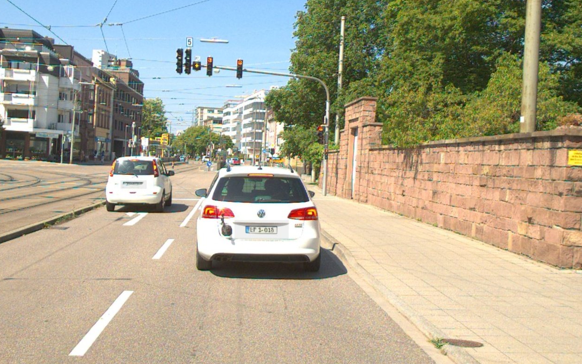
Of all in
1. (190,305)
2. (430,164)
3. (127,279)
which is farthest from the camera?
(430,164)

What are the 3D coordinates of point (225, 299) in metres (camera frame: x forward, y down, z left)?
(8.49, 1.25, 0.73)

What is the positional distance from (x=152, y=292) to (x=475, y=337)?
152 inches

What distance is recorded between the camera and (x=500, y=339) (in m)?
6.75

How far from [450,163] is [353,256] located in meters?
5.99

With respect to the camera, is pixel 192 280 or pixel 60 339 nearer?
pixel 60 339

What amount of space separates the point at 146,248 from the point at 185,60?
2215cm

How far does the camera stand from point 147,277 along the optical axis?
1007 cm

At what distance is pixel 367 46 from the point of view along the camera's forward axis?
46280mm

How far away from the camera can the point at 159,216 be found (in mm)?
20635

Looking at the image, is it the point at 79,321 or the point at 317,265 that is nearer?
the point at 79,321

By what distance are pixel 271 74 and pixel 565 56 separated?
1340 cm

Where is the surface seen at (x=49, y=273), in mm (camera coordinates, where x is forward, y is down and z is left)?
(10161, 1186, 3286)

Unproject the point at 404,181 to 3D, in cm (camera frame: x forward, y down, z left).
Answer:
(2185, -3, -325)

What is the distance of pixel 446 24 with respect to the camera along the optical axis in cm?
3265

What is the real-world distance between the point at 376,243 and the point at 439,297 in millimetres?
5072

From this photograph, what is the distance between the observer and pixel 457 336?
22.7 feet

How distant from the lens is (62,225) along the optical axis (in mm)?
17564

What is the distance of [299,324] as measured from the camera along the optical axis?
734cm

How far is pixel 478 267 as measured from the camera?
11296mm

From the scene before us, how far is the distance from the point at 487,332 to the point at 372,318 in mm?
1167

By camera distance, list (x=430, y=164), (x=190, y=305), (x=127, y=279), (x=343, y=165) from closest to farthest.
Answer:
(x=190, y=305) < (x=127, y=279) < (x=430, y=164) < (x=343, y=165)

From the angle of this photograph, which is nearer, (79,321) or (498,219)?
(79,321)
